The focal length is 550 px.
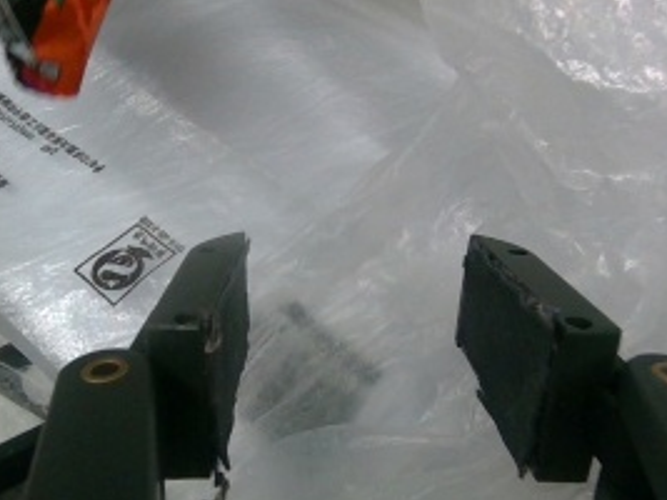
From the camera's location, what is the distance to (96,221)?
0.14 metres

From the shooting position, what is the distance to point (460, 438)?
0.327ft

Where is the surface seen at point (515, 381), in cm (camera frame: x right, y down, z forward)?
(2.7, 2.0, 8.2)

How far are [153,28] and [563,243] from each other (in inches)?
6.14

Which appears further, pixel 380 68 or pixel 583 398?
pixel 380 68

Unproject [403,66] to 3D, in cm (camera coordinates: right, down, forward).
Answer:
(2.4, -6.4, 19.2)

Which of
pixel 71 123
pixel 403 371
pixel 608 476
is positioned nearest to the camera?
pixel 608 476

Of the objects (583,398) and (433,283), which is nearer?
(583,398)

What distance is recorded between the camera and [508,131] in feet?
0.59

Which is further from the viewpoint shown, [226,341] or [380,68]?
[380,68]

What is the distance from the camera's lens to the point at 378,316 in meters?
0.14

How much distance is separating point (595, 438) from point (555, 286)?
0.072ft

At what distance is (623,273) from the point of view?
0.15 meters

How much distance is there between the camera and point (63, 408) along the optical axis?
0.195 feet

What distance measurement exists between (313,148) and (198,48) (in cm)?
6.2

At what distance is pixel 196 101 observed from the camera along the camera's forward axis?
0.17 metres

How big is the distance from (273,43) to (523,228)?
107 mm

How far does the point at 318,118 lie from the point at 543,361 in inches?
4.66

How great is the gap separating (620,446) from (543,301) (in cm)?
2.1

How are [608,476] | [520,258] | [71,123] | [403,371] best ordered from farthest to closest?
[71,123] → [403,371] → [520,258] → [608,476]

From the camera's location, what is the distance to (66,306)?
0.13 m

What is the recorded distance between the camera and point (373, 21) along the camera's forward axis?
0.672ft

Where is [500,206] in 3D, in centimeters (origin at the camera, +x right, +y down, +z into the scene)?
(4.9, -1.3, 16.3)
